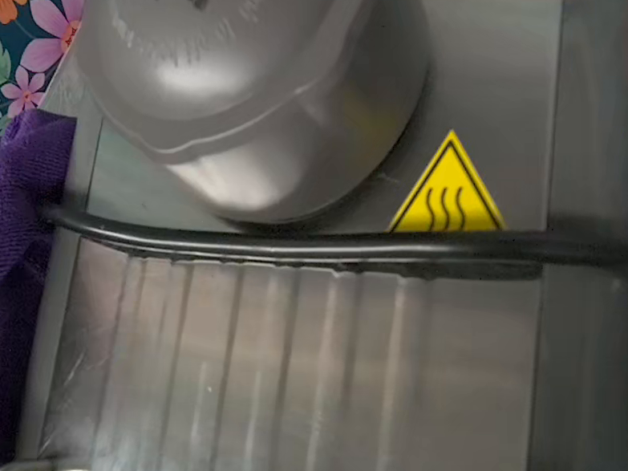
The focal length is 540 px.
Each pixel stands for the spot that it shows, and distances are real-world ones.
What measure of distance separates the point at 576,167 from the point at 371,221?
0.142ft

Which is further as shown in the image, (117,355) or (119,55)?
(117,355)

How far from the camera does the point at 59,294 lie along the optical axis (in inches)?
6.33

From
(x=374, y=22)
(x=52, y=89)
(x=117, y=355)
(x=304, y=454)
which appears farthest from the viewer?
(x=52, y=89)

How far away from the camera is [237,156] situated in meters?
0.109

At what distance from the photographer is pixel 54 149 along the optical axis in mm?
179

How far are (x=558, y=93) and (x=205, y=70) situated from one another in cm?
8.0

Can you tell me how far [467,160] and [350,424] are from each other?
2.49 inches

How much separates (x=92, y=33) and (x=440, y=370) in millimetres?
104

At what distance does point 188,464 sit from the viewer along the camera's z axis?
0.440 ft

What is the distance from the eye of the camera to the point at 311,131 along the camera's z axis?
0.361 feet

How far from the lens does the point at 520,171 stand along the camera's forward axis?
0.433 ft

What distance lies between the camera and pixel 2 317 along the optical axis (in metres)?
0.160

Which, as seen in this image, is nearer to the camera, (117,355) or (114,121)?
(114,121)

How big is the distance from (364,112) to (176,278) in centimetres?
6.8

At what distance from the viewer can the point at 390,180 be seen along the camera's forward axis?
0.139m

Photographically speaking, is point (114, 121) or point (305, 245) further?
point (305, 245)

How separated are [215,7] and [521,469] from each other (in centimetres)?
10.4

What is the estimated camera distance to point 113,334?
0.151 meters

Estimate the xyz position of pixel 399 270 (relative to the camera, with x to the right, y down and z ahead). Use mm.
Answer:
(19, 8, 133)

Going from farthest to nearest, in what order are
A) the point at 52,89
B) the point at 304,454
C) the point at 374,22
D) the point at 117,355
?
the point at 52,89 → the point at 117,355 → the point at 304,454 → the point at 374,22

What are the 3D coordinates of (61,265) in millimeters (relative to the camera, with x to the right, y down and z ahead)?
(-82, 9, 163)

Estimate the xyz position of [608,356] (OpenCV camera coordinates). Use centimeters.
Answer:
(5.7, 2.4, 12.0)
